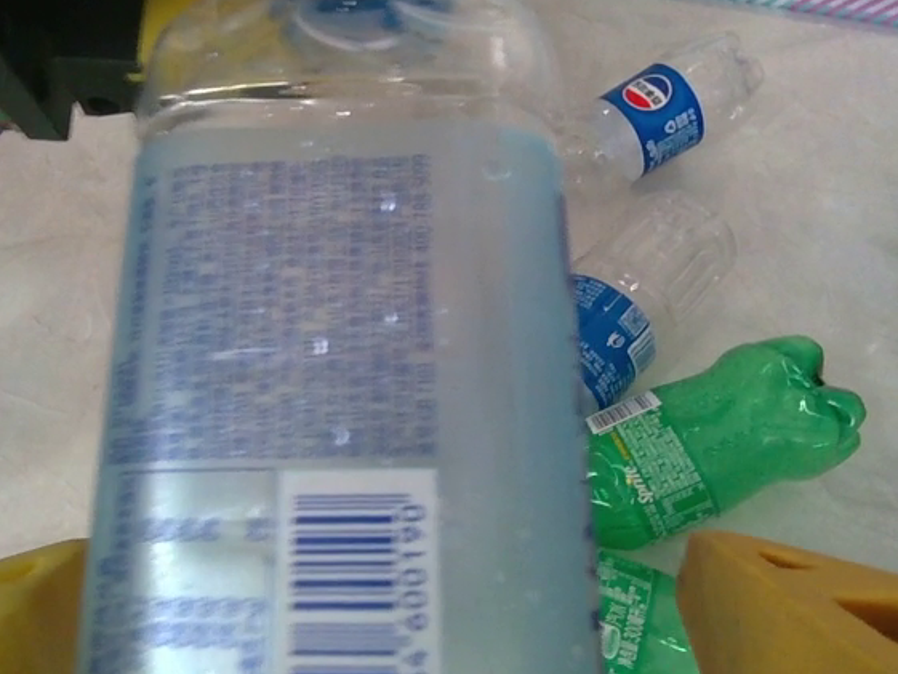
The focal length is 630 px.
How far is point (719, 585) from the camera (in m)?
0.085
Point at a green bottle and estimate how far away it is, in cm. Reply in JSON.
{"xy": [690, 447], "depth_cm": 25.3}
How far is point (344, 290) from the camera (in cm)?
6.3
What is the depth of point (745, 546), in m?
0.083
